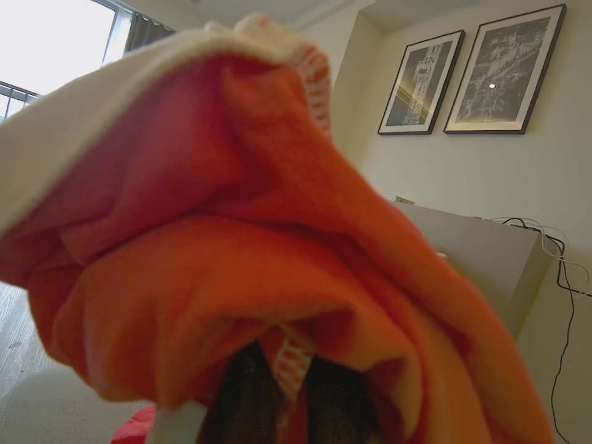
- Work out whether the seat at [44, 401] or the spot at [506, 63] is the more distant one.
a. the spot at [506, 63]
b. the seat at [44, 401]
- a.
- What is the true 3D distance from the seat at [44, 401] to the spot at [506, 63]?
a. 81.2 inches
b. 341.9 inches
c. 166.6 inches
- a.
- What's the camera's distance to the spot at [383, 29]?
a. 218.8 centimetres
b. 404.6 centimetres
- a.
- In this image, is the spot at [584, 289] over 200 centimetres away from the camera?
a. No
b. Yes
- a.
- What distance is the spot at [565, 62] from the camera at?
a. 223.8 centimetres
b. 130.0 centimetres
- b.
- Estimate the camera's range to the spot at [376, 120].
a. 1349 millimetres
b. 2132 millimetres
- b.
